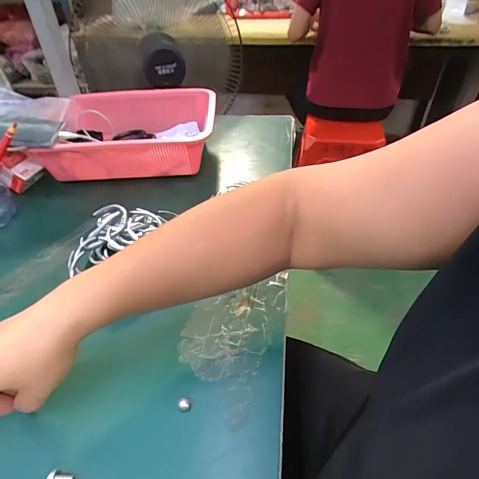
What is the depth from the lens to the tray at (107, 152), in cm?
59.6
